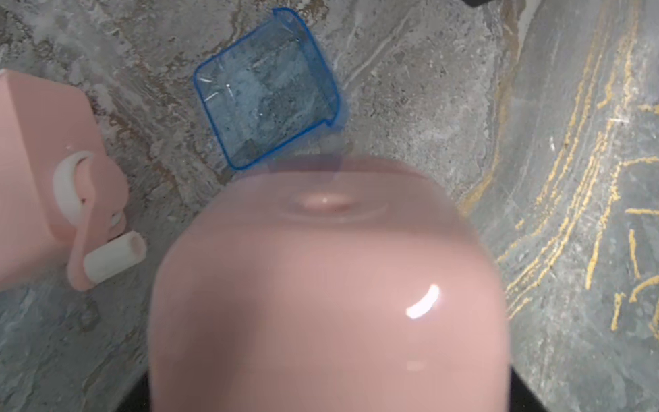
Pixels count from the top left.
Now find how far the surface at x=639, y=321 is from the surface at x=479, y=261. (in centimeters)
I'd say 16.8 centimetres.
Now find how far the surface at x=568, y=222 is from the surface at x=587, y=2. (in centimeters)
I'd say 9.3 centimetres.
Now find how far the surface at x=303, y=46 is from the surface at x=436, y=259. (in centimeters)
I'd say 16.8 centimetres.
